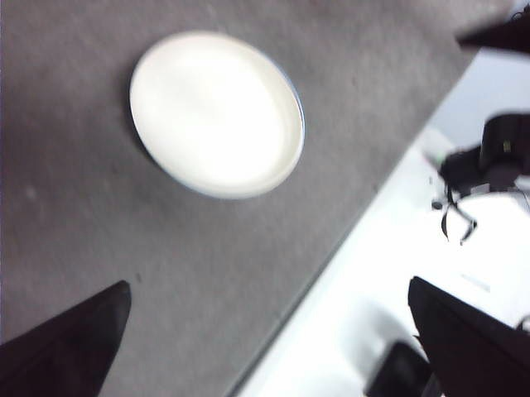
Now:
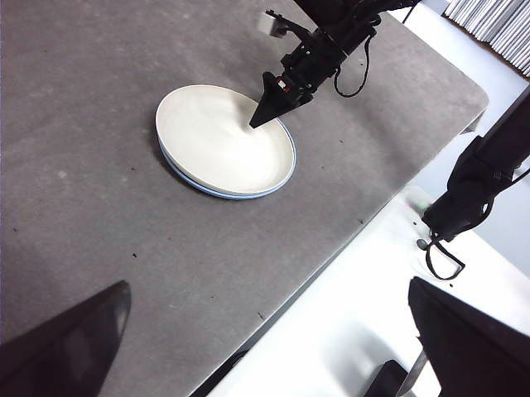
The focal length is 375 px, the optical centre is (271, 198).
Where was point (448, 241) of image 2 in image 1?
[463, 196]
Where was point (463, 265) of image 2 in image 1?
[475, 225]
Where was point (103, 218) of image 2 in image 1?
[94, 241]
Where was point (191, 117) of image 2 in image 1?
[173, 82]
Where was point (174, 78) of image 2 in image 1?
[140, 15]
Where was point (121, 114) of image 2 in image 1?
[83, 87]
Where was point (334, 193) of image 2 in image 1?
[346, 156]
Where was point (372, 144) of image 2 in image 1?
[387, 79]
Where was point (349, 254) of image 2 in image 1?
[363, 231]
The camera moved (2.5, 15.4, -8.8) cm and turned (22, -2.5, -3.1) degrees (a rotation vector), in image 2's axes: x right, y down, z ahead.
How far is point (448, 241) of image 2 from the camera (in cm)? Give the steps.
Match in image 1: (463, 196)
Lens distortion: small
With the camera's turn undone = (463, 196) rotated by (-22, 2.5, 3.1) degrees = (497, 362)
Shift in y = 362 - 241 = 121 px
Pixels from centre = 362 - 198 = 164 px
Depth = (focal length * move down - pixels from centre * move ahead) / shift = (375 * 15.4 - 164 * (-8.8)) / 121 = (5775 - (-1443.2)) / 121 = 7218.2 / 121 = 59.7 cm
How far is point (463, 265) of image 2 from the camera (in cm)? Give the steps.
Match in image 1: (475, 225)
Lens distortion: small
With the camera's turn undone = (475, 225) rotated by (-22, 2.5, 3.1) degrees = (517, 399)
Shift in y = 399 - 265 = 134 px
Pixels from centre = 399 - 198 = 201 px
Depth = (focal length * move down - pixels from centre * move ahead) / shift = (375 * 15.4 - 201 * (-8.8)) / 134 = (5775 - (-1768.8)) / 134 = 7543.8 / 134 = 56.3 cm
